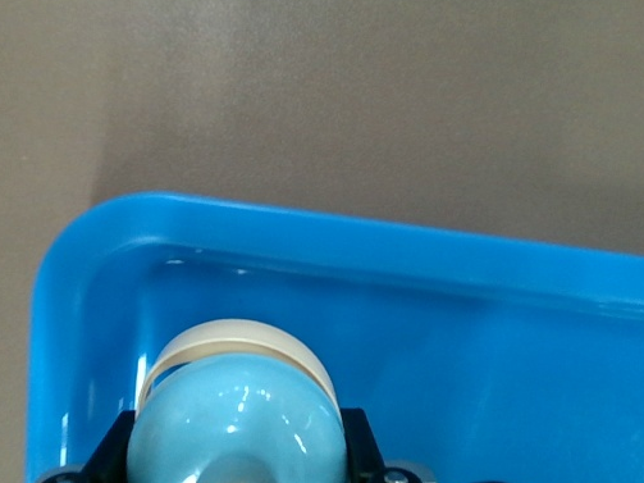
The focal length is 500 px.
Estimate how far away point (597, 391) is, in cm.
17.3
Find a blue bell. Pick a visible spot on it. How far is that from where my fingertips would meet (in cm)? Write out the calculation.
Where the fingertips would meet: at (241, 429), depth ≈ 16.4 cm
Blue bell: at (240, 414), depth ≈ 11.4 cm
Ahead = object depth - fingertip depth = 11.4 - 16.4 = -5.0 cm
Right of the fingertips ≈ 0.3 cm
Down from the fingertips ≈ -2.2 cm
Distance = √(ahead² + right² + down²) = √((-5.0)² + 0.3² + (-2.2)²) = 5.5 cm
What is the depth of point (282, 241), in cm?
13.4
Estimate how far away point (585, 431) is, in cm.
17.6
